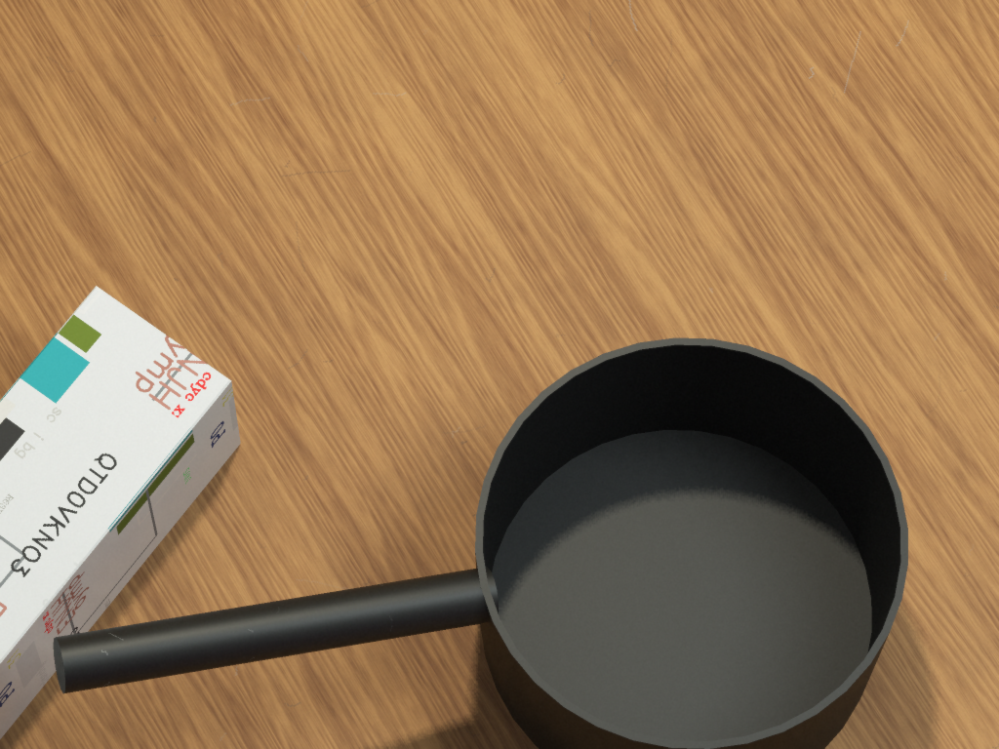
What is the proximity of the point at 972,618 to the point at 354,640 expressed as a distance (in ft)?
0.897

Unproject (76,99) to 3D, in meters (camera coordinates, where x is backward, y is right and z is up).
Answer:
(-1.732, -0.183, 0.119)

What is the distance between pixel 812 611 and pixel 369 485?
0.192 meters

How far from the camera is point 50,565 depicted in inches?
62.08

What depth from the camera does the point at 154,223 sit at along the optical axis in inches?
67.37

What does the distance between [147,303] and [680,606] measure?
26.2 centimetres

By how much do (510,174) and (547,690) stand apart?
27.7 centimetres

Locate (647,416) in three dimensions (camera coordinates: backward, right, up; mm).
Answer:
(-1658, 61, -18)

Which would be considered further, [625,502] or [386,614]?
[625,502]

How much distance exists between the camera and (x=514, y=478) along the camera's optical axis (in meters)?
1.620

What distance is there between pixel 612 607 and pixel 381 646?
96mm

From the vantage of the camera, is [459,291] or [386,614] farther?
[459,291]

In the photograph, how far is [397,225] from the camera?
171.2 cm

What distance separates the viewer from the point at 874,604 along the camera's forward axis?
5.373 feet

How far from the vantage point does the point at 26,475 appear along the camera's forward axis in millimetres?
1590

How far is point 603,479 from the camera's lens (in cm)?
166.7

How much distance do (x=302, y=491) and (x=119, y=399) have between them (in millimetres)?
104

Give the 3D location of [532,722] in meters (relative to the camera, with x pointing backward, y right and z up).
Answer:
(-1.601, 0.013, -0.139)

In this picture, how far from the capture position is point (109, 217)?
5.616 ft

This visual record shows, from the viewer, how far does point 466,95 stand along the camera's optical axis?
1735mm
